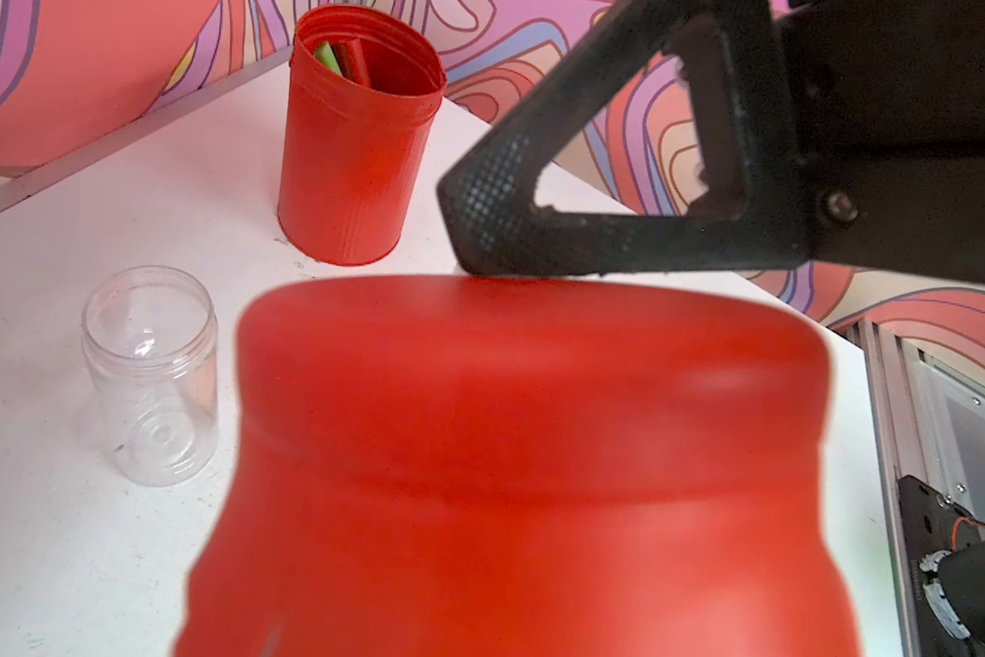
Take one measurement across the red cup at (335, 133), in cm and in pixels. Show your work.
Physical size ≈ 9.7 cm
Edge pixels: (286, 129), (425, 142)
Size in the image = √((425 - 286)² + (142 - 129)²) = 140 px
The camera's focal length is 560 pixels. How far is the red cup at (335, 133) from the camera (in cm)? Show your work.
Depth = focal length × physical size / size in the image = 560 × 9.7 / 140 = 38.8 cm
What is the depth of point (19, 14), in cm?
38.0
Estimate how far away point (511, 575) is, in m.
0.06
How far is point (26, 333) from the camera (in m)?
0.34
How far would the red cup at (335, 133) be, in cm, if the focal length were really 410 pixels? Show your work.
Depth = focal length × physical size / size in the image = 410 × 9.7 / 140 = 28.4 cm
